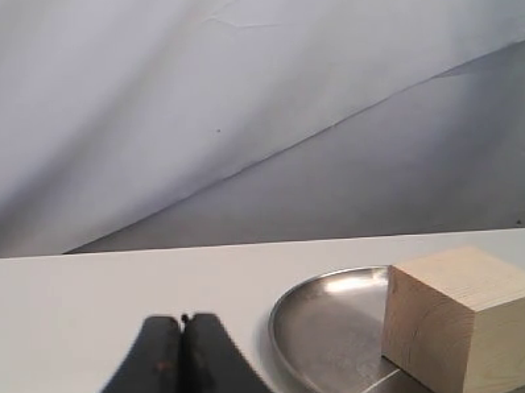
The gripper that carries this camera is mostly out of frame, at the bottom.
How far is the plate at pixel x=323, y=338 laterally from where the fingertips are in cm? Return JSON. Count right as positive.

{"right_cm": 9.5}

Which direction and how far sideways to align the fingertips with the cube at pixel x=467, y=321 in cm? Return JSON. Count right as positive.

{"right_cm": 14.8}

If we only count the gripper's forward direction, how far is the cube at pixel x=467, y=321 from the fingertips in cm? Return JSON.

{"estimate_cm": 19.5}

